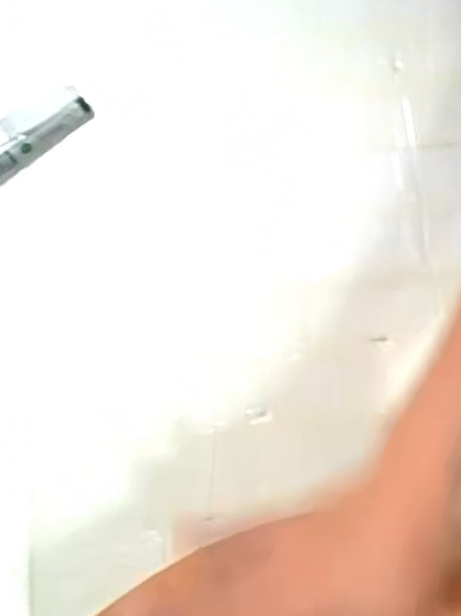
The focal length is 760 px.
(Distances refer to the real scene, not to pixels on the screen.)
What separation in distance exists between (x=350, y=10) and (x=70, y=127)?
215 millimetres

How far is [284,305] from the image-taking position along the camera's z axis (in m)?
0.48

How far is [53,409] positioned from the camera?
1.631 ft

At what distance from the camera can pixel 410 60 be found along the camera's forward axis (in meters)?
0.51

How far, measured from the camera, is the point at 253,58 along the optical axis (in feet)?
1.77

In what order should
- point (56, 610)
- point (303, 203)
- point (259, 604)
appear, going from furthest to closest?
point (303, 203), point (56, 610), point (259, 604)

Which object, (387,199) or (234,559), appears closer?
(234,559)

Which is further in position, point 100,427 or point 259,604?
point 100,427

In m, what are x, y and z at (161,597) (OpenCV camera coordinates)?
(-0.033, 0.139, 0.380)

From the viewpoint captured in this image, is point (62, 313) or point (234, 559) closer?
point (234, 559)

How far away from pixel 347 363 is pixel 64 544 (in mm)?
201

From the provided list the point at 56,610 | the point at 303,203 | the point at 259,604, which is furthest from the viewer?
the point at 303,203

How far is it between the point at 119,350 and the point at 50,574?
137 millimetres

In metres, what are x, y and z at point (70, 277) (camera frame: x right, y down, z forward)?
(-0.106, -0.021, 0.513)

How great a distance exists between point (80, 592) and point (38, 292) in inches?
7.34

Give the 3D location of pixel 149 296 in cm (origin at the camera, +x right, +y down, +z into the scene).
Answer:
(-5.3, -0.8, 50.0)

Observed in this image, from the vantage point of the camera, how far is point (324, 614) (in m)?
0.33

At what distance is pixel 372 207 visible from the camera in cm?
49.2

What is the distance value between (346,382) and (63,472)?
185mm

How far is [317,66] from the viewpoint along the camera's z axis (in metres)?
0.52

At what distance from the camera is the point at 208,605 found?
357 mm

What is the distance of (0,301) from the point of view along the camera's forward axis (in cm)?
51.1

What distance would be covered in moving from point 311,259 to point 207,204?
0.270 ft
